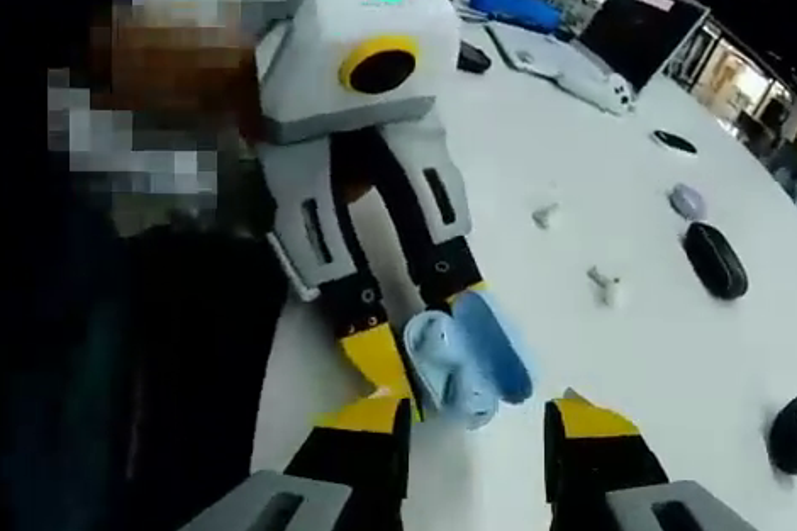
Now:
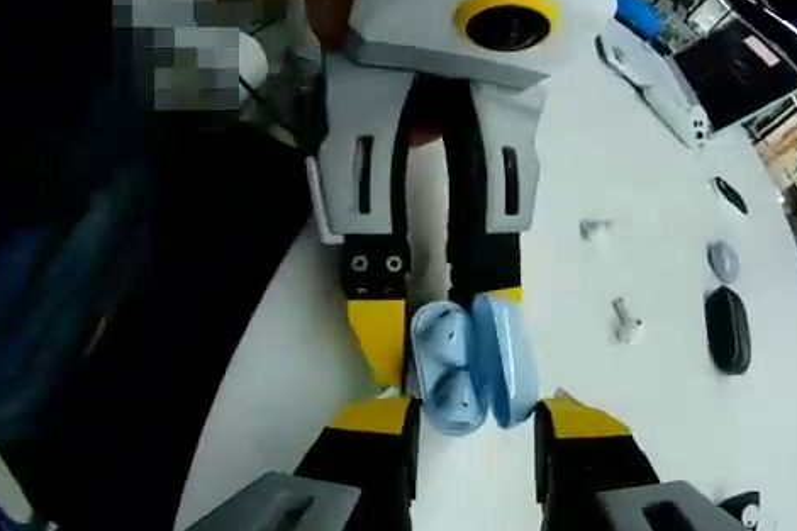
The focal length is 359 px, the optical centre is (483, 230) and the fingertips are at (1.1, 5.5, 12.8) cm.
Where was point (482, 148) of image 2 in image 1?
[406, 177]
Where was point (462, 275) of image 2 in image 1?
[428, 286]
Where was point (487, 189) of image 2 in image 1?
[422, 208]
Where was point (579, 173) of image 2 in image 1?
[516, 173]
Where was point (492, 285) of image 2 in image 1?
[458, 286]
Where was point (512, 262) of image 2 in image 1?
[467, 261]
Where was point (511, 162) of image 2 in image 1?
[434, 179]
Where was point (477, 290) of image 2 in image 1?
[448, 294]
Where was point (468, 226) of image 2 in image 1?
[418, 244]
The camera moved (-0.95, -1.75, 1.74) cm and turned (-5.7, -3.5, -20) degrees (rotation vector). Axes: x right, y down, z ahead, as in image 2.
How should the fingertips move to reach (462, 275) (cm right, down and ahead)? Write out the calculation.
In image 1: (428, 286)
Lens distortion: small
Corrected for the turn = (428, 286) rotated by (5.7, 3.5, 20) degrees = (441, 232)
Disparity in y = 232 - 275 = -43 px
Pixels from centre = 232 - 230 = 2 px
Depth = (focal length * move down - pixels from centre * move ahead) / disparity = (359 * (-1.75) - 2 * 1.74) / (-43) = (-628.25 - 3.48) / (-43) = -631.73 / (-43) = 14.7 cm
Right of the camera = (x - centre x) * depth / focal length = (462 - 483) * 14.7 / 359 = -0.9 cm
Down from the camera = (y - centre y) * depth / focal length = (275 - 230) * 14.7 / 359 = 1.8 cm
Offset = (right, down, depth) - fingertips = (-0.9, 1.8, 14.7) - (1.1, 5.5, 12.8) = (-2.0, -3.7, 1.9) cm
If I closed now, would that point be between the fingertips? no
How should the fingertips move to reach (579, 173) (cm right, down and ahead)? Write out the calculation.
In image 1: (516, 173)
Lens distortion: small
Corrected for the turn = (516, 173) rotated by (5.7, 3.5, 20) degrees = (563, 155)
Disparity in y = 155 - 173 = -18 px
Pixels from centre = 155 - 230 = -75 px
Depth = (focal length * move down - pixels from centre * move ahead) / disparity = (359 * (-1.75) - (-75) * 1.74) / (-18) = (-628.25 - (-130.5)) / (-18) = -497.75 / (-18) = 27.7 cm
Right of the camera ≈ 7.6 cm
Down from the camera ≈ -4.5 cm
Offset = (right, down, depth) - fingertips = (7.6, -4.5, 27.7) - (1.1, 5.5, 12.8) = (6.5, -10.0, 14.9) cm
If I closed now, would that point be between the fingertips? no
